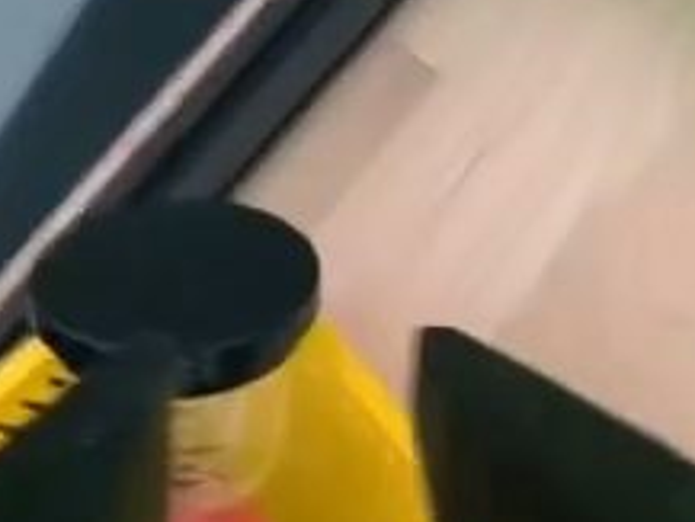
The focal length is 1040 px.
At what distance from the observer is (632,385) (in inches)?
8.88

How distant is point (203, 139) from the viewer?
22.4 centimetres

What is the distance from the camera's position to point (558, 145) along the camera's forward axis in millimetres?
233

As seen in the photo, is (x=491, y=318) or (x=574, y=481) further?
(x=491, y=318)

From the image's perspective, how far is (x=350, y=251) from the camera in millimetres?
235

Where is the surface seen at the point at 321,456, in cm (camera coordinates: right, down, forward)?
(-0.6, 3.9, 21.2)

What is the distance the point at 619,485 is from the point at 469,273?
157 millimetres

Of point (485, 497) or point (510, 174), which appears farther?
point (510, 174)

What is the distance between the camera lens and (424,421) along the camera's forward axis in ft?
0.36

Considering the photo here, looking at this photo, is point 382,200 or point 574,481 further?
point 382,200

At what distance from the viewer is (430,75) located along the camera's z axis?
0.780 ft

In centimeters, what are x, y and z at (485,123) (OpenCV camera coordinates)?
(3.0, -3.1, 23.5)

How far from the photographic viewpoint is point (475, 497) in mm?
94

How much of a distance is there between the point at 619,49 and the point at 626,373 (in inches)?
2.73

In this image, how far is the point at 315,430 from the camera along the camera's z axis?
8.24 inches

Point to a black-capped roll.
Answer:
[177,305]

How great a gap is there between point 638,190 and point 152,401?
16.5 centimetres
